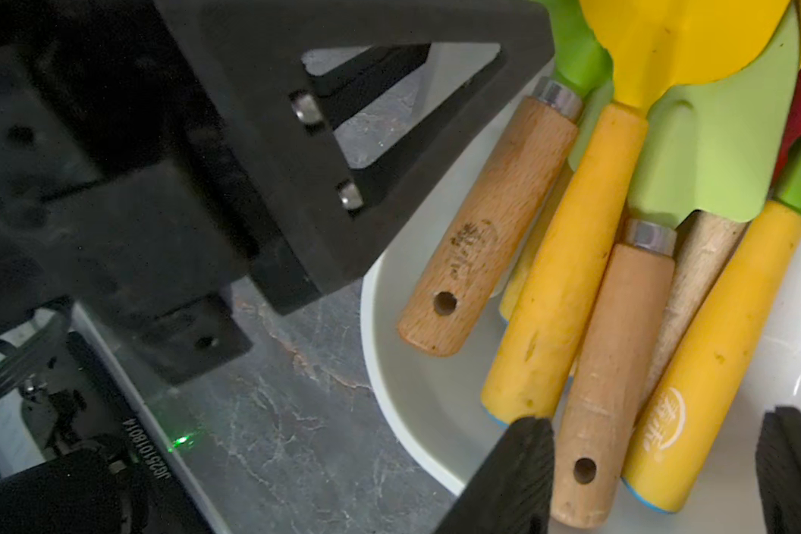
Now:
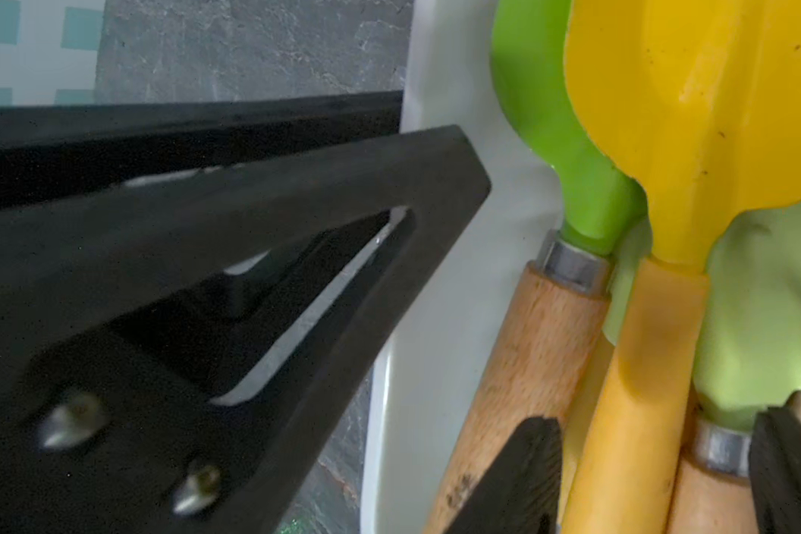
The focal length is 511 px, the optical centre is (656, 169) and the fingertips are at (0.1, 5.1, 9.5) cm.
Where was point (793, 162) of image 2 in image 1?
[711, 54]
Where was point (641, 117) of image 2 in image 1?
[618, 8]
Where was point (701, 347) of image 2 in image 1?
[637, 169]
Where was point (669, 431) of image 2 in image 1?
[611, 215]
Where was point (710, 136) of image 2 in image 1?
[660, 29]
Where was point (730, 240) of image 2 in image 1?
[665, 105]
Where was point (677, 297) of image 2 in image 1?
[628, 128]
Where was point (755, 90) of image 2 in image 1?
[693, 5]
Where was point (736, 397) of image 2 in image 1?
[655, 206]
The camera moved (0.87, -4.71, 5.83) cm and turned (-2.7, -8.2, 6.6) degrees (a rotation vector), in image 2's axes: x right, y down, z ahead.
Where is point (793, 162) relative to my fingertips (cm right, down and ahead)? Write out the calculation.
Match in image 1: (711, 54)
Lens distortion: small, but non-square pixels can throw off triangulation
Estimated depth ≈ 10.7 cm
Right of the camera = (x - centre x) · depth / focal length = (793 - 656) · 10.7 / 511 = 2.9 cm
Down from the camera = (y - centre y) · depth / focal length = (162 - 169) · 10.7 / 511 = -0.1 cm
Offset = (right, down, depth) - fingertips = (2.9, -0.1, 10.7) - (0.1, 5.1, 9.5) = (2.8, -5.2, 1.2) cm
Would closing now pinch that exact spot? no
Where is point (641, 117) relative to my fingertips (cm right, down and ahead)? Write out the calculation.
Match in image 1: (618, 8)
Lens distortion: small, but non-square pixels can throw off triangulation
Estimated depth ≈ 11.3 cm
Right of the camera = (x - centre x) · depth / focal length = (641 - 656) · 11.3 / 511 = -0.3 cm
Down from the camera = (y - centre y) · depth / focal length = (117 - 169) · 11.3 / 511 = -1.1 cm
Offset = (right, down, depth) - fingertips = (-0.3, -1.1, 11.3) - (0.1, 5.1, 9.5) = (-0.4, -6.2, 1.8) cm
Would closing now pinch that exact spot? no
